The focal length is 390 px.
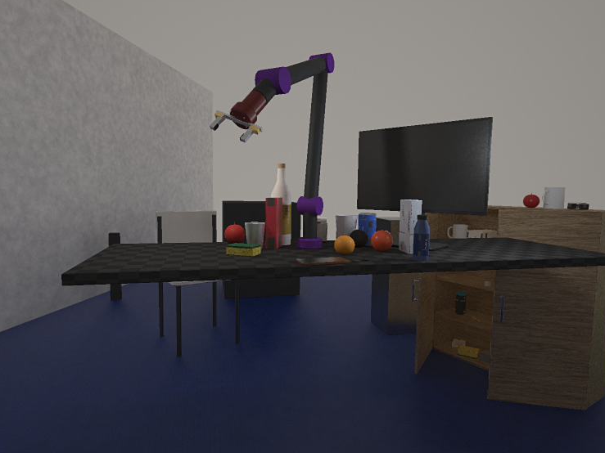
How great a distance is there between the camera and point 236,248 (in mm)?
1212

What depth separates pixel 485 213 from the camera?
4.274ft

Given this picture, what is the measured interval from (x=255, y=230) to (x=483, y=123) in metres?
0.823

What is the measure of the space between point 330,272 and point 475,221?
1772mm

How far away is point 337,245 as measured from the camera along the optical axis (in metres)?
1.245

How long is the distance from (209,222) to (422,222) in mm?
1922

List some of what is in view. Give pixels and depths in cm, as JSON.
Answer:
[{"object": "sponge", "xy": [243, 249], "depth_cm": 120.4}, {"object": "phone", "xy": [322, 261], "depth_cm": 109.4}, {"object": "ball", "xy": [358, 238], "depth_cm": 138.4}, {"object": "box", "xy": [408, 223], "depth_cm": 130.1}]

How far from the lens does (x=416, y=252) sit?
1175 mm

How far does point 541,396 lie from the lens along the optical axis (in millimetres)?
1870

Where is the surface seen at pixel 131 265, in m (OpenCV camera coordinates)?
(-0.452, 0.103, 1.038)

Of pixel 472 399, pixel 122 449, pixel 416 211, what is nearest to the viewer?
pixel 416 211

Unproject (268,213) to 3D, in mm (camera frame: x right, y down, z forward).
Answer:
(-118, -46, 1352)

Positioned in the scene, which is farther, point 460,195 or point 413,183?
point 413,183

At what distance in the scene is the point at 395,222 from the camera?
2.688 m

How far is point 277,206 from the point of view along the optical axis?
4.439ft

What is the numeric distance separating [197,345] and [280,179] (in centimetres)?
154.3

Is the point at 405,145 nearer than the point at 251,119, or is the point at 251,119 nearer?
the point at 251,119

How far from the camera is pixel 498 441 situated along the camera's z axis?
160.2 centimetres
